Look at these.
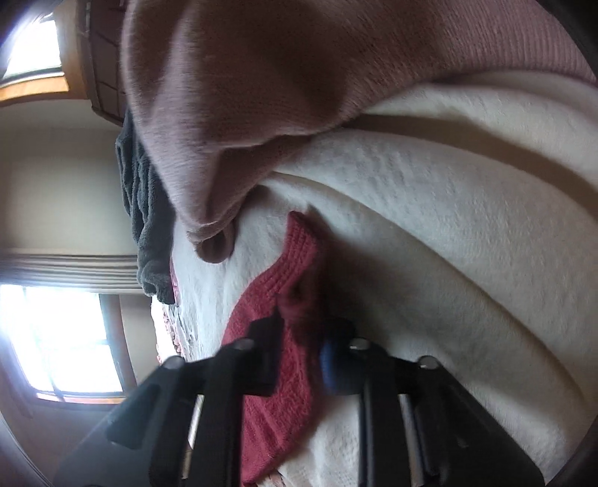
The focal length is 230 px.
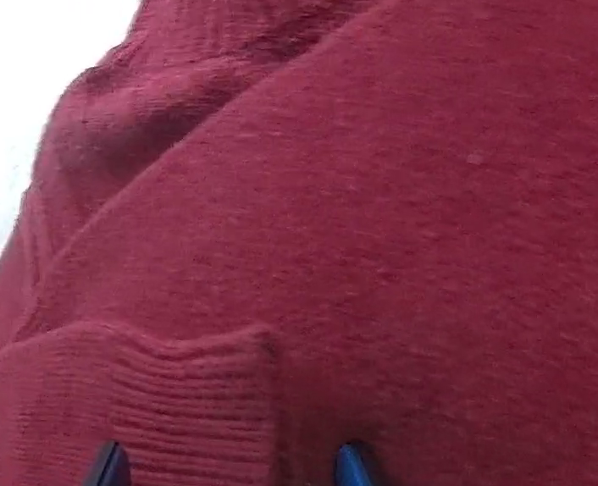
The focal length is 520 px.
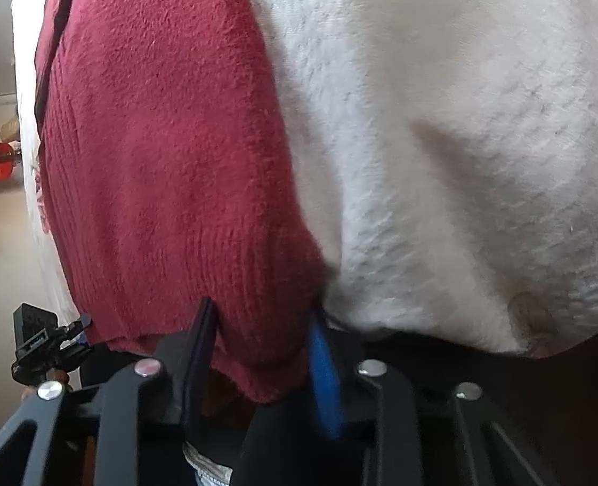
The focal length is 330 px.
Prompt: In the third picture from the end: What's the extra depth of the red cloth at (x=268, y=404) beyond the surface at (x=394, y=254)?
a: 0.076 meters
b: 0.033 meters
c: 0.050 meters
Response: c

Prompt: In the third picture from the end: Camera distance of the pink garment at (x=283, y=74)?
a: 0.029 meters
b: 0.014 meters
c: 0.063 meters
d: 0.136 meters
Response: c

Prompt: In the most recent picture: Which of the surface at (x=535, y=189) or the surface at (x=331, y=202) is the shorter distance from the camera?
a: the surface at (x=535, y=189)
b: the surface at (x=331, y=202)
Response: a

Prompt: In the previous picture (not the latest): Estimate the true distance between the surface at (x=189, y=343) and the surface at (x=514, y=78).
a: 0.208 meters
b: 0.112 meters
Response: b

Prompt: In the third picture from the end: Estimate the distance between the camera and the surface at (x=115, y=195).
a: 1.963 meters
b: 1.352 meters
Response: b

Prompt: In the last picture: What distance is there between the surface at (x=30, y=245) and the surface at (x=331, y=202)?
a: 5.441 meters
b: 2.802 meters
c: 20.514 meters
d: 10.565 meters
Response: b

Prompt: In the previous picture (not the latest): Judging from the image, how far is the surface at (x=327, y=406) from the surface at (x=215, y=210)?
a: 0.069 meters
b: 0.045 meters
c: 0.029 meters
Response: a

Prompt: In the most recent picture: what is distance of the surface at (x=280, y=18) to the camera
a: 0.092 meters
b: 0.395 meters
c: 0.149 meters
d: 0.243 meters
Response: a

